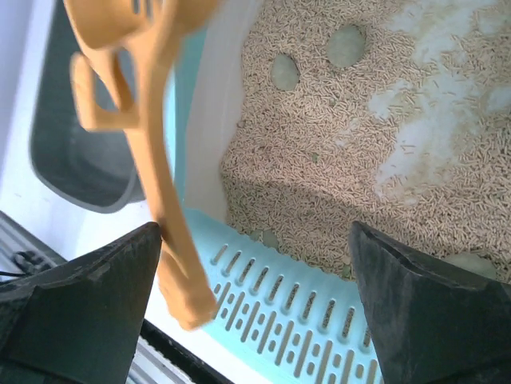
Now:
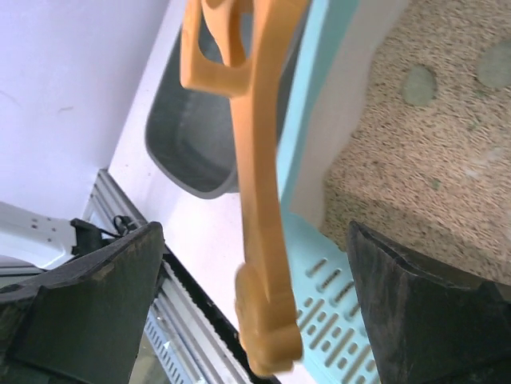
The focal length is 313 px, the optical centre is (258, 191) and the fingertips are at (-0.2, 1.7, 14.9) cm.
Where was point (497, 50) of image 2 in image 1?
[339, 36]
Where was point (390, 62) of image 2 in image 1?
[256, 53]
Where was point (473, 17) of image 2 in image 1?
[317, 8]
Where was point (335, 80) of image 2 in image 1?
[209, 75]
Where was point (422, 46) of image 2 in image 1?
[281, 36]
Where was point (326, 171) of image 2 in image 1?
[220, 163]
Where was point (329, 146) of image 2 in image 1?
[218, 139]
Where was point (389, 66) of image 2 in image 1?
[256, 57]
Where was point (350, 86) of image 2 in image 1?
[225, 80]
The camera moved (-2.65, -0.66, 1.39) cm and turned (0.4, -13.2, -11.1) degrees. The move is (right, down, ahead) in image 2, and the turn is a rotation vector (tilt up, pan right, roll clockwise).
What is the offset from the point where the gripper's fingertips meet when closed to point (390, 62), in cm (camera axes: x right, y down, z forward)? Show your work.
Same point in image 1: (256, 53)
Lens distortion: small
Corrected for the turn = (256, 53) rotated by (-0.4, 13.2, 11.1) degrees = (356, 60)
Disparity in x = 356 - 390 = -34 px
Pixels from centre = 356 - 258 = 98 px
Depth = (focal length * move right - pixels from centre * move ahead) / disparity = (313 * (-2.65) - 98 * 1.39) / (-34) = (-829.45 - 136.22) / (-34) = -965.67 / (-34) = 28.4 cm
Right of the camera: about 12.1 cm
Down from the camera: about -11.9 cm
Offset = (right, down, depth) - fingertips = (12.1, -11.9, 28.4) - (-0.2, 1.7, 14.9) = (12.3, -13.6, 13.5) cm
If I closed now, would that point be between the fingertips? no
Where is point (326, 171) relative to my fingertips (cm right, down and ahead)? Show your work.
Same point in image 1: (220, 163)
Lens distortion: small
Corrected for the turn = (220, 163) rotated by (-0.4, 13.2, 11.1) degrees = (298, 165)
Disparity in x = 298 - 326 = -28 px
Pixels from centre = 298 - 258 = 40 px
Depth = (focal length * move right - pixels from centre * move ahead) / disparity = (313 * (-2.65) - 40 * 1.39) / (-28) = (-829.45 - 55.6) / (-28) = -885.05 / (-28) = 31.6 cm
Right of the camera: about 7.0 cm
Down from the camera: about -2.1 cm
Offset = (right, down, depth) - fingertips = (7.0, -2.1, 31.6) - (-0.2, 1.7, 14.9) = (7.2, -3.8, 16.7) cm
If I closed now, would that point be between the fingertips? no
